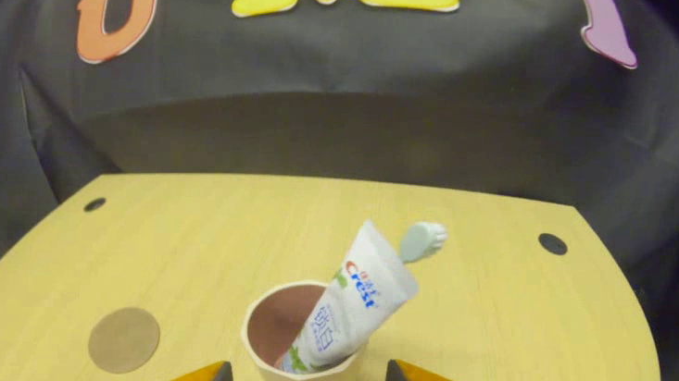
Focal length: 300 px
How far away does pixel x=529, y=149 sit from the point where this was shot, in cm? 42.5 cm
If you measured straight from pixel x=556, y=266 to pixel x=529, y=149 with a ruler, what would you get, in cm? 22.0 cm
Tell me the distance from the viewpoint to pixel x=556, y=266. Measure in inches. 12.9 in
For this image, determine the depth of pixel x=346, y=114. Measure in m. 0.459 m
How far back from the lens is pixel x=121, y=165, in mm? 578 mm
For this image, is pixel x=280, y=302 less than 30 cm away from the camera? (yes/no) Yes
